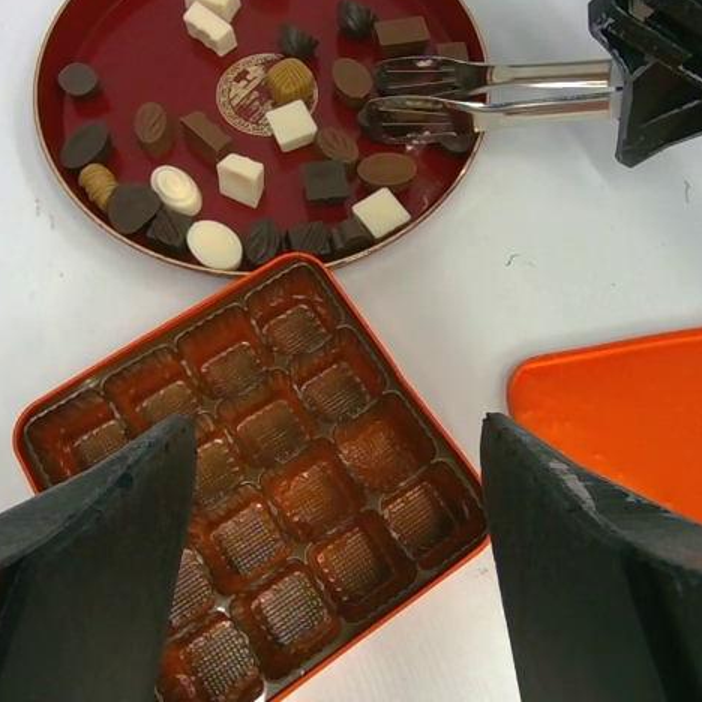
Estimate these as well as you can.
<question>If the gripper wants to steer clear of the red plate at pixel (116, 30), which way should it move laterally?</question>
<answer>right</answer>
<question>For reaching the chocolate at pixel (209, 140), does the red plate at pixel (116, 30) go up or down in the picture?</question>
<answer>down</answer>
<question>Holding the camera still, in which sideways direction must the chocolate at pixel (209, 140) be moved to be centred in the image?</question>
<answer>right</answer>
